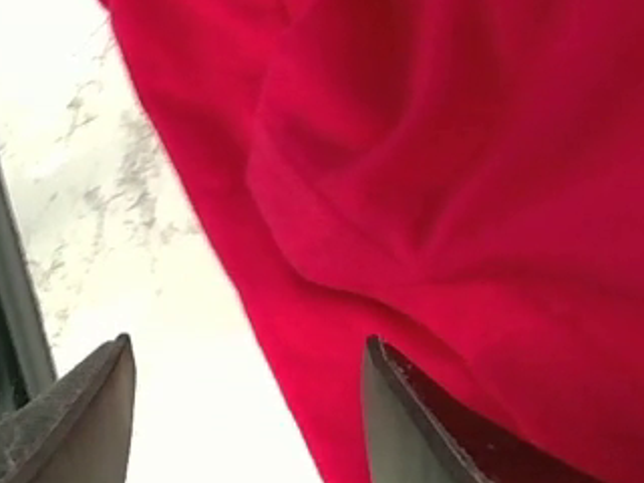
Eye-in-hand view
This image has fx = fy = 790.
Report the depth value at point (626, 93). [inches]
Around 6.2 in.
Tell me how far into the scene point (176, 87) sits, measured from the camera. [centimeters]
Around 23.8 cm.
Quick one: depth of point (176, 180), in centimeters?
Around 24.2 cm.
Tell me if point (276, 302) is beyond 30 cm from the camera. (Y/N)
N.
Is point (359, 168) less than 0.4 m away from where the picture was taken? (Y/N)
Y.
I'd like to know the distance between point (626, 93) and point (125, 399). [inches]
Around 4.4 in.
